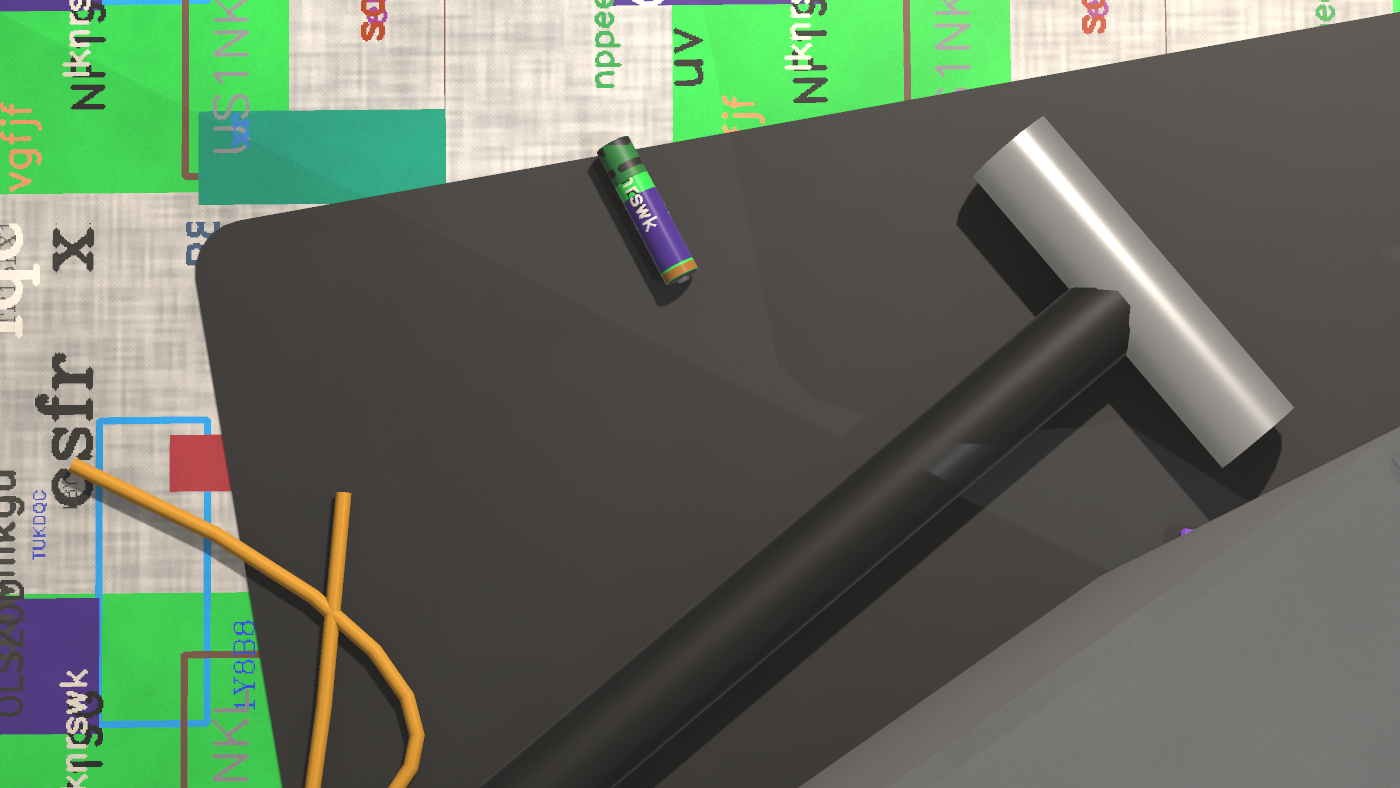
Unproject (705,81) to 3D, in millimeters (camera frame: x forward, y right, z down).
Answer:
(1205, 2, -91)

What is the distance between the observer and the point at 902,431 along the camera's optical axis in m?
1.179

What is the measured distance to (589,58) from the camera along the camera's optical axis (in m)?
1.205

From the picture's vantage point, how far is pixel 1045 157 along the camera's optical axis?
1176mm

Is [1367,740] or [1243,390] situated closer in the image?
[1367,740]

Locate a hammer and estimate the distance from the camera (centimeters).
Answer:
[933, 459], 116.8 centimeters

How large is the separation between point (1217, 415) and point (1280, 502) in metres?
0.452

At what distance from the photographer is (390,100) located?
1204 millimetres

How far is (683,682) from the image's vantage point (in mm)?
1163

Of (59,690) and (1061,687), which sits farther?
(59,690)

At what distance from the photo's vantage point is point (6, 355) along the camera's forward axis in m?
1.197

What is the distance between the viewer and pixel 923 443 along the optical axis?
1.170 meters

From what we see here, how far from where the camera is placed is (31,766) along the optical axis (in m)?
1.186

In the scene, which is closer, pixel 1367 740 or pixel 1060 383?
pixel 1367 740

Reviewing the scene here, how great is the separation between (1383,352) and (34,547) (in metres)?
0.395

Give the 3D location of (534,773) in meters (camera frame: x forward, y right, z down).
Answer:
(1.161, -0.047, 0.107)

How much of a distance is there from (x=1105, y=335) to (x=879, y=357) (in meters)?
0.068

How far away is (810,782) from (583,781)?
0.223 ft
